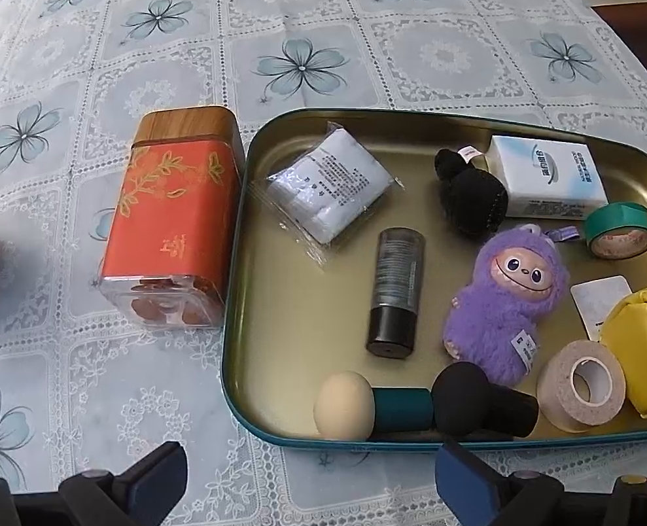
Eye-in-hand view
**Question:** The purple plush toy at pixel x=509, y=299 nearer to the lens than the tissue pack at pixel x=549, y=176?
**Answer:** yes

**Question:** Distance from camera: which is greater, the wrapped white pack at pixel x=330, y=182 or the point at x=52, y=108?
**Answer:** the point at x=52, y=108

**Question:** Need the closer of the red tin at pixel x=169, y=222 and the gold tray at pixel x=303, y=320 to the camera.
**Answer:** the red tin

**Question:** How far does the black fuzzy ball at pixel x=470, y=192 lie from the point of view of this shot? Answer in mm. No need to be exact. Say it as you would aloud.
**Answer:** two hundred eighty-four millimetres

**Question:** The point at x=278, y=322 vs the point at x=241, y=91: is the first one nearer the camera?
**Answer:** yes

